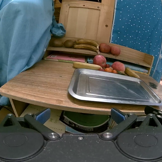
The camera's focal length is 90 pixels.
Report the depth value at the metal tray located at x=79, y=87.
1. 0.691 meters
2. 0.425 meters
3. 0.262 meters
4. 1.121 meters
3
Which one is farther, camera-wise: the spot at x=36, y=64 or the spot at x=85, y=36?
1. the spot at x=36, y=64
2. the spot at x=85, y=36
2
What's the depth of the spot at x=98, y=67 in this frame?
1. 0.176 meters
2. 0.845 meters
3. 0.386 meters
3
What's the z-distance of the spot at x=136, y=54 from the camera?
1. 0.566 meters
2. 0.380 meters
1
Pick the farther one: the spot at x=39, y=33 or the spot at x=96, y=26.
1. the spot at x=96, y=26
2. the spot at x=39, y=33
1
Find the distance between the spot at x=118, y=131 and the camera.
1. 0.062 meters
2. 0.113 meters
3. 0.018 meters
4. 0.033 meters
1
